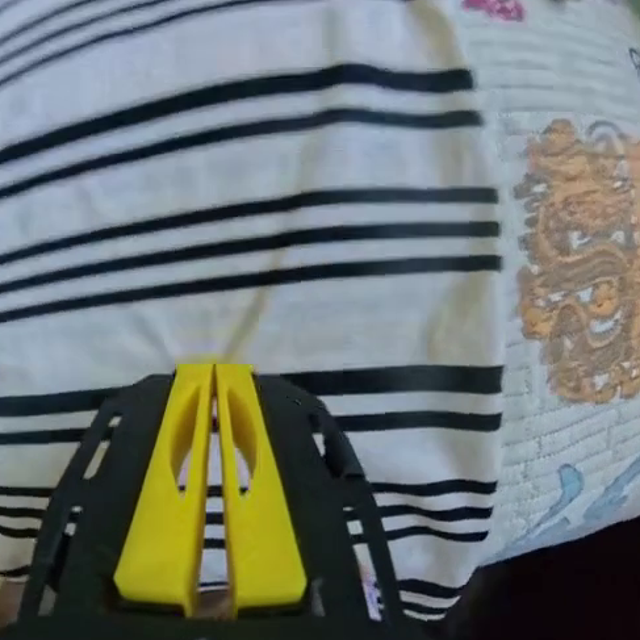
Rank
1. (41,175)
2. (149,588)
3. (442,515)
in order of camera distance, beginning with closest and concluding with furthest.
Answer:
(149,588) < (41,175) < (442,515)

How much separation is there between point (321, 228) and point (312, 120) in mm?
47

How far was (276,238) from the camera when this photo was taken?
15.3 centimetres

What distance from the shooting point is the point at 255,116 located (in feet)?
0.480

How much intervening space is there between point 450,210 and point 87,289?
0.165 m

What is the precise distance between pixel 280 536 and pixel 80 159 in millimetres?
172

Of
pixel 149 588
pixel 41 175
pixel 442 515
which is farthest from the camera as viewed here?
pixel 442 515

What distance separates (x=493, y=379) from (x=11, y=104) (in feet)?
0.901

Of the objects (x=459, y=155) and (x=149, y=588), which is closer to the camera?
(x=149, y=588)

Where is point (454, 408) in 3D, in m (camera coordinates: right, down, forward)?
(0.063, 0.038, 0.166)

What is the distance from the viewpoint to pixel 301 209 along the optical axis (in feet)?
0.501

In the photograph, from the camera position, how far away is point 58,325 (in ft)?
0.476

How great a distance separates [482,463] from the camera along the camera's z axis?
170mm

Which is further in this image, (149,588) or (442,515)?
(442,515)

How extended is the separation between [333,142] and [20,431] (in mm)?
211

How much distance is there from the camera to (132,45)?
0.447ft

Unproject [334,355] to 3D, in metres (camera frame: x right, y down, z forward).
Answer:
(0.006, 0.015, 0.159)

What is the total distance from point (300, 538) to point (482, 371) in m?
0.131

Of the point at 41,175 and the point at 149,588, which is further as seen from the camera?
the point at 41,175

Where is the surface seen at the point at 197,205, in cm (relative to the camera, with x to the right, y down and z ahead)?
(-4.9, -4.9, 14.7)

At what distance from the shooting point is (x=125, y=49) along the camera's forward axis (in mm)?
136

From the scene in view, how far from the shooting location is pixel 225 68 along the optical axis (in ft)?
0.468

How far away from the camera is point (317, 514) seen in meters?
0.069
